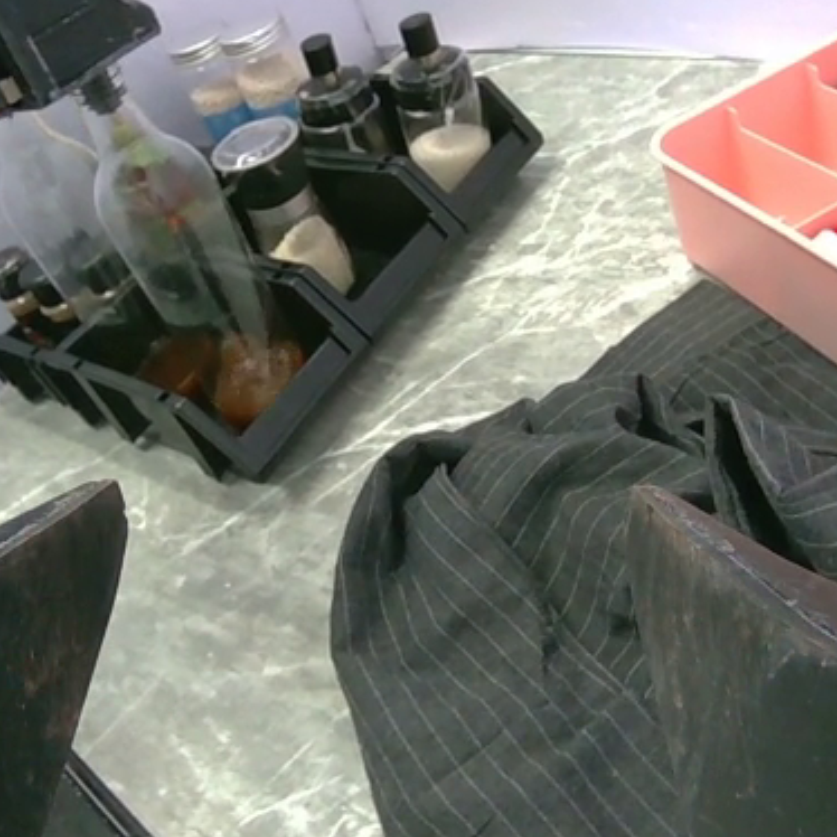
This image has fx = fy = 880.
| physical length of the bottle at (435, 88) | 12.2cm |
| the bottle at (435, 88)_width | 5.8cm |
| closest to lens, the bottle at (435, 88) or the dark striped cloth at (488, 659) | The dark striped cloth |
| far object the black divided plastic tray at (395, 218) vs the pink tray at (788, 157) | The black divided plastic tray |
